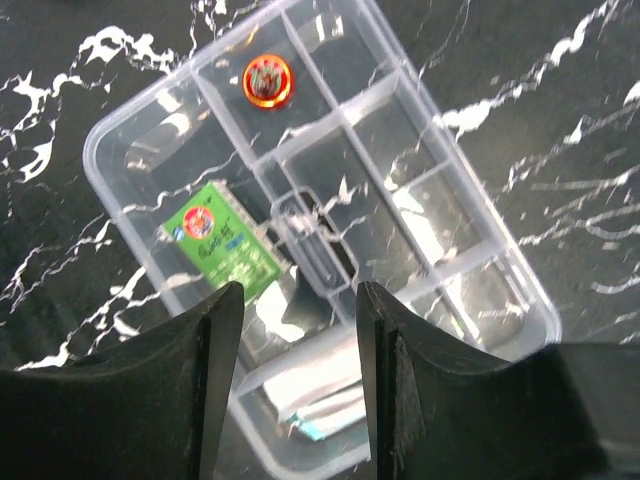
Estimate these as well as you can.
If I poke the green packet near (222, 243) on its right side, will it slide toward the centre of the photo?
no

Within the frame, could more equal-width items be lined up side by side to the left of the green packet near (222, 243) than to its right?
no

